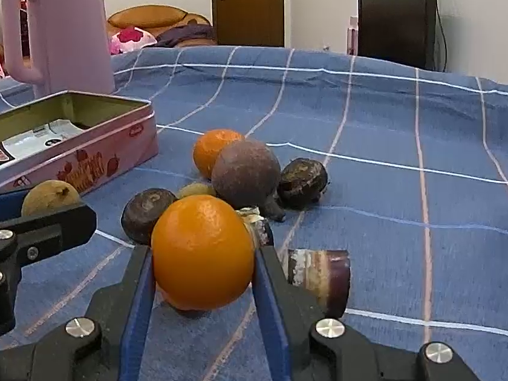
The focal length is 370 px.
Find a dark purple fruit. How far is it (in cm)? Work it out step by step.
Location: (141, 214)
Edge pixels: (129, 238), (159, 189)
Size in pixels = √((159 - 129)² + (238 - 189)²) = 57 px
Physical size ≈ 3.7 cm
Depth = focal length · physical size / size in pixels = 370 · 3.7 / 57 = 24.0 cm
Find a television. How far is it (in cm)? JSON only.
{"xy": [396, 23], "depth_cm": 160.3}
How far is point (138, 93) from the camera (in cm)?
55.8
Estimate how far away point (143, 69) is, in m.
0.608
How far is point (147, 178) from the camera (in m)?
0.306
